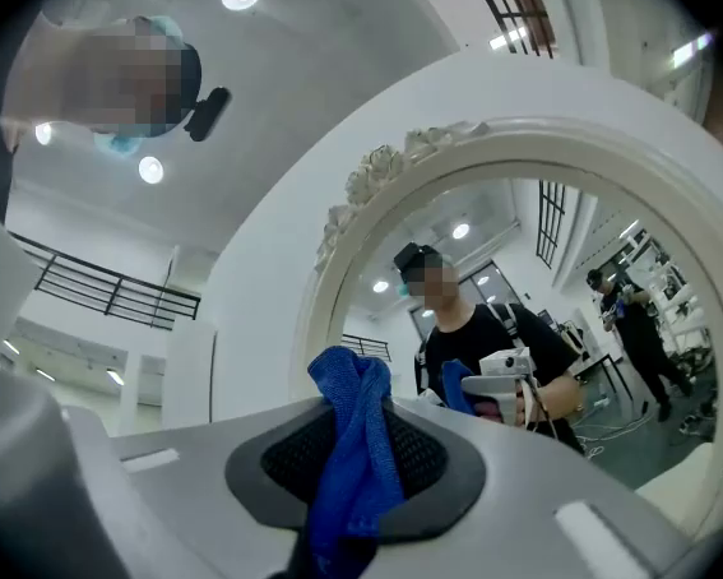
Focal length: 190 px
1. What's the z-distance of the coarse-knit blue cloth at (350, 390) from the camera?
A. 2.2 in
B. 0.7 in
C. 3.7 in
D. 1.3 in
C
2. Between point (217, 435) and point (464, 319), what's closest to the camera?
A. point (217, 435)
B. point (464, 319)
A
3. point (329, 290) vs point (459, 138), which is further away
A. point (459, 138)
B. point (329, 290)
B
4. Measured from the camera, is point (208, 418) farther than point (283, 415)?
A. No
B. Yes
B
